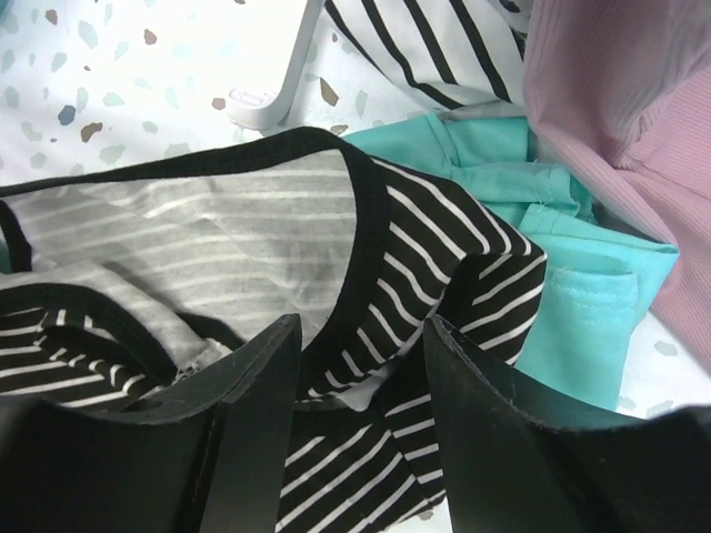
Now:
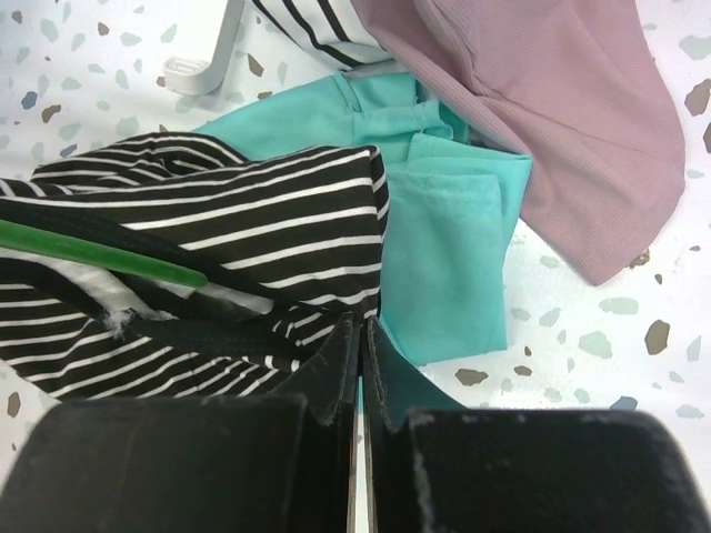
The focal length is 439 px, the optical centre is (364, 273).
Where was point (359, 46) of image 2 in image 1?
[466, 89]
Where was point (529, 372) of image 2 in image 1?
hidden
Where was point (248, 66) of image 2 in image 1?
[320, 92]
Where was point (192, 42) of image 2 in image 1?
[258, 65]
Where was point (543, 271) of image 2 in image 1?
[657, 359]
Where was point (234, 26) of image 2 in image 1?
[306, 44]
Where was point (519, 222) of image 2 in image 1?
hidden
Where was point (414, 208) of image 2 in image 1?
hidden
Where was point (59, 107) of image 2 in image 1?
[100, 125]
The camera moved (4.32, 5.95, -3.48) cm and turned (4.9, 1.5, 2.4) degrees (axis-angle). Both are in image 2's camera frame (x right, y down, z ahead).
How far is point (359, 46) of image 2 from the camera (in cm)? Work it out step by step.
Match in image 1: (466, 89)
Lens distortion: small
Without the rotation = (466, 89) rotated by (-4.9, -1.5, -2.4) degrees = (444, 129)
Shift in x = 444 - 359 = 85 px
Pixels from centre = 444 - 364 = 80 px
Depth = (focal length * move right - pixels from centre * move ahead) / shift = (439 * 4.32 - 80 * (-3.48)) / 85 = (1896.48 - (-278.4)) / 85 = 2174.88 / 85 = 25.6 cm
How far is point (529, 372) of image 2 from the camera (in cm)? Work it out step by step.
Match in image 1: hidden, so can't triangulate
Depth: about 26.6 cm
